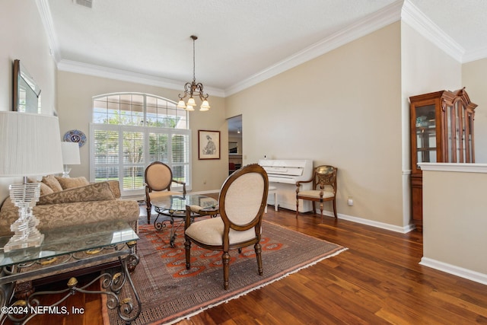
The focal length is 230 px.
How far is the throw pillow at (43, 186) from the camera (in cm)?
207.8
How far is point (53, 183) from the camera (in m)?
2.497
